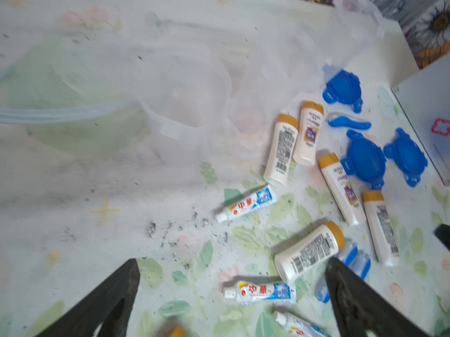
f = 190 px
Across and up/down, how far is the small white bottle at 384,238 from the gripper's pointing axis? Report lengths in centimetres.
25.4 cm right, 16.3 cm down

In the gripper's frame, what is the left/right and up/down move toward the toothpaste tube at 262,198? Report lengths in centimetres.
4.2 cm right, 8.9 cm down

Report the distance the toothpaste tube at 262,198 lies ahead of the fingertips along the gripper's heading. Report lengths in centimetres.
17.6 cm

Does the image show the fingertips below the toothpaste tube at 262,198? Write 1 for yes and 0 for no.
1

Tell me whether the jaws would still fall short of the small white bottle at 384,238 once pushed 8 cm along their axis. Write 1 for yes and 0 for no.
1

